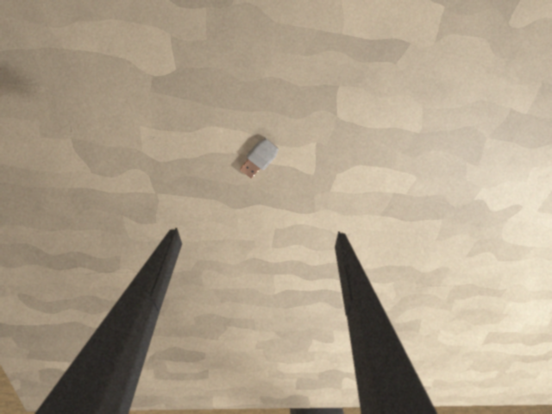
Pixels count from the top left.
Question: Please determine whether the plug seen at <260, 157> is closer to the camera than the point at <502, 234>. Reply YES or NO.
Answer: YES

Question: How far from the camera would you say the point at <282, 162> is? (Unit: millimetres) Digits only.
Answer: 238

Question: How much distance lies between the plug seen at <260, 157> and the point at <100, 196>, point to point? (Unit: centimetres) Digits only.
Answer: 13.7

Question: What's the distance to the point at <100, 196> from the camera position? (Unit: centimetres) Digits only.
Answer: 24.1

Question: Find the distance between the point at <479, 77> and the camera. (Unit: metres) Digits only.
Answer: 0.216

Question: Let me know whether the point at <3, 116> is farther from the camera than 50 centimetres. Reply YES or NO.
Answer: NO

